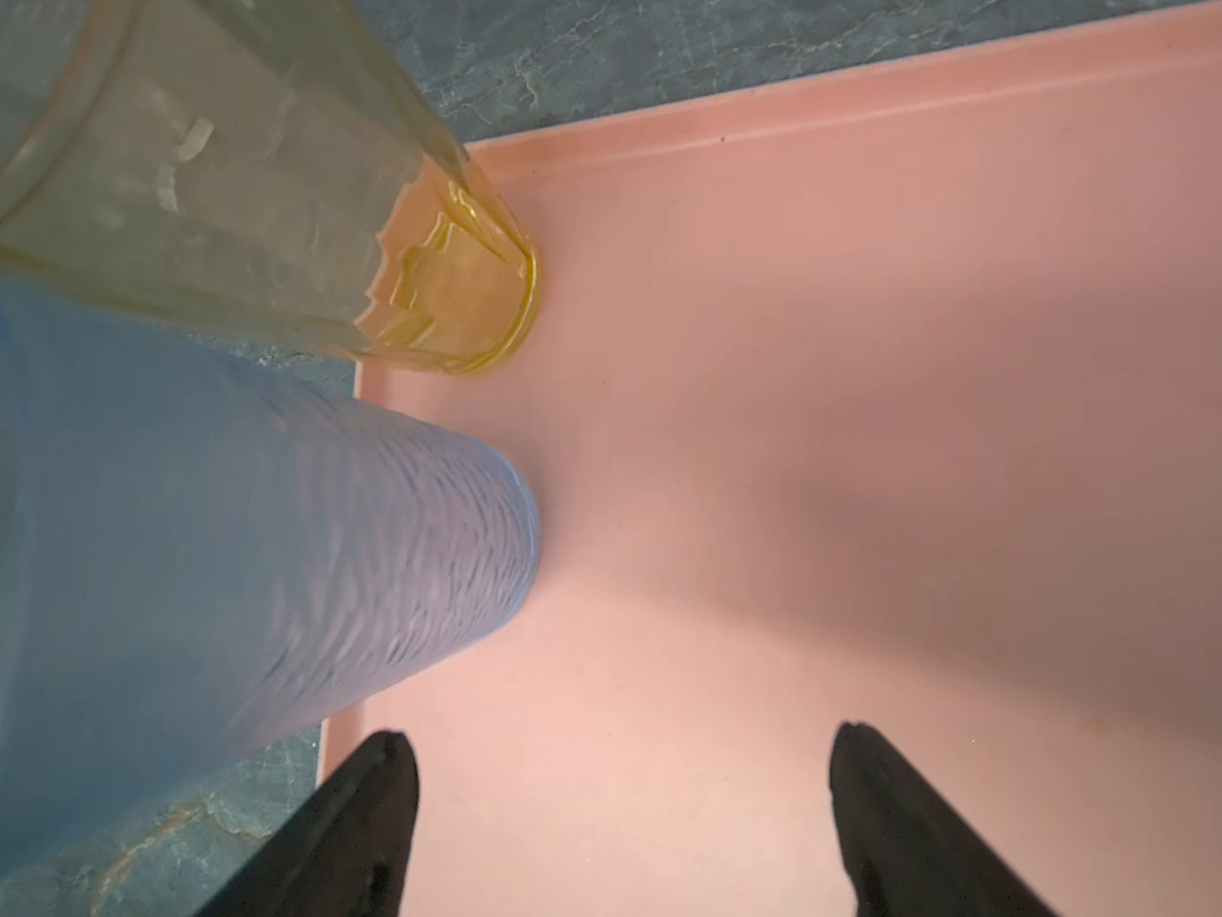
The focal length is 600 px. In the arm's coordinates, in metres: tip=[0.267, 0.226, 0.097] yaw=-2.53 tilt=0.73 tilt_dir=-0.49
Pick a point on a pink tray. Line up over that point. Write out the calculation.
Pink tray: pixel (984, 408)
Where the gripper would land: (723, 650)
Offset right in the picture ≈ 0.072 m
Offset up in the picture ≈ 0.063 m
Picture right, in the arm's axes = (cos(yaw), sin(yaw)) = (cos(-2.53), sin(-2.53)) = (-0.819, -0.574)
Picture up, in the arm's axes = (-sin(yaw), cos(yaw)) = (0.574, -0.819)
Move = offset right × picture right + offset up × picture up = 0.072 × (-0.819, -0.574) + 0.063 × (0.574, -0.819) = (-0.023, -0.093) m
Goal = tip + move = (0.267, 0.226) + (-0.023, -0.093) = (0.244, 0.133) m
Length of the move = √((-0.023)² + (-0.093)²) = 0.096 m
Already lined up (within 0.02 m)? 0.096 ≥ 0.02, so no
